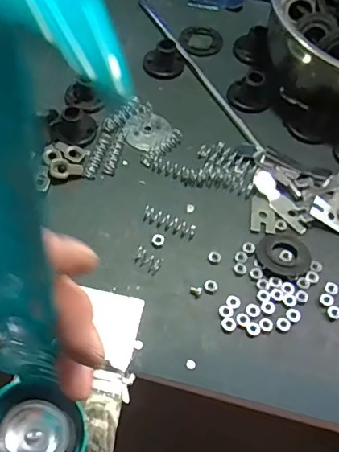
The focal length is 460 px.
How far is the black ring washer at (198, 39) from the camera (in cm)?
51.3
